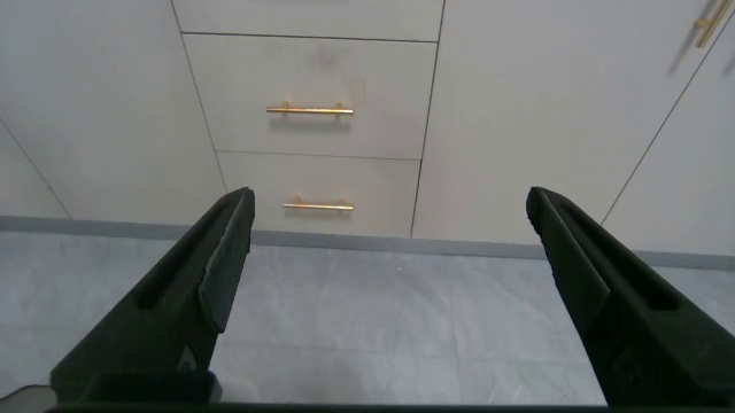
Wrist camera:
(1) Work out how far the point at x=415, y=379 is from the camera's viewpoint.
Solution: 748 millimeters.
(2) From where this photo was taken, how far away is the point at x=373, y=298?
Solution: 874 millimeters.
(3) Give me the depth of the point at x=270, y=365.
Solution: 762 millimeters.
